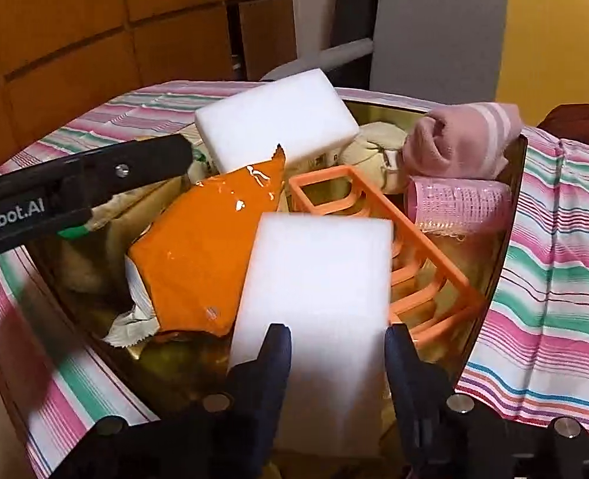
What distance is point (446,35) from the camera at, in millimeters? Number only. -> 787
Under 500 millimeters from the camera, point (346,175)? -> Yes
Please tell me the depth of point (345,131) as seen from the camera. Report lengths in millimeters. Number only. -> 228
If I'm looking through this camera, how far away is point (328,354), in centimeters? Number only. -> 12
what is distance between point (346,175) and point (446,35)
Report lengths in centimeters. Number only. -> 83
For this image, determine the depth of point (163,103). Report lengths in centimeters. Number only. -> 60
